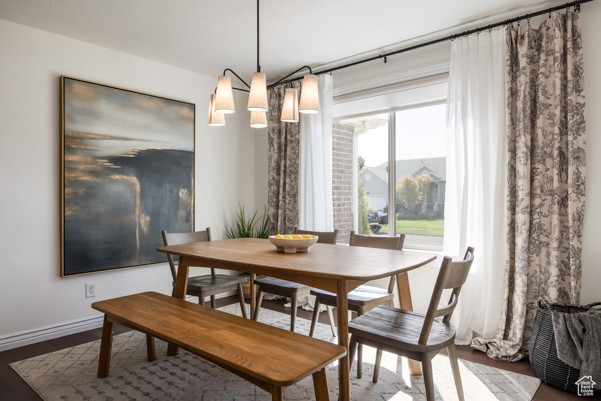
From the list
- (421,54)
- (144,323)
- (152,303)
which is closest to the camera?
(144,323)

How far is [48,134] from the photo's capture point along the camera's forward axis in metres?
3.07

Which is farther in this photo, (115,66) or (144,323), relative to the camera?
(115,66)

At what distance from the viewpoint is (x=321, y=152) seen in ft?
12.7

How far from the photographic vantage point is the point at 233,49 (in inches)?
136

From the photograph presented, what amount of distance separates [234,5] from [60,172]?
2.00m

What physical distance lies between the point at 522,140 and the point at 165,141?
3.20m

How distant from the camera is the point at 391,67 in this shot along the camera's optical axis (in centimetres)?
351

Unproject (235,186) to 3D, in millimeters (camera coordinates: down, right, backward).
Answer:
(-167, -800, -4547)

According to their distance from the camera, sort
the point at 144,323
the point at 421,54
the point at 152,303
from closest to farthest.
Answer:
the point at 144,323, the point at 152,303, the point at 421,54

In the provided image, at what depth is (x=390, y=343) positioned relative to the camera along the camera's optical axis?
5.66 ft

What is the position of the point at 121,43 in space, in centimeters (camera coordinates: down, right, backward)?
(-141, -161, -331)

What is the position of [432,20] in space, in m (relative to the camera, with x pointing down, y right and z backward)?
(-1.41, 1.04, -2.89)

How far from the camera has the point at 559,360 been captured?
2184mm

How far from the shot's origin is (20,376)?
2379 mm

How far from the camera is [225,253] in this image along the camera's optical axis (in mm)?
2279

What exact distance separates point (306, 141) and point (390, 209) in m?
1.15

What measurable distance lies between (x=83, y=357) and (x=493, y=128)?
350 cm

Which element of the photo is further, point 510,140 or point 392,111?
point 392,111

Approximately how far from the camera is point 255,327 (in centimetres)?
181

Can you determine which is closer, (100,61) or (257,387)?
(257,387)

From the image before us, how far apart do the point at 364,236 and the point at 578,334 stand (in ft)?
4.60

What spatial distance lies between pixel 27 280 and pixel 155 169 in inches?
56.1
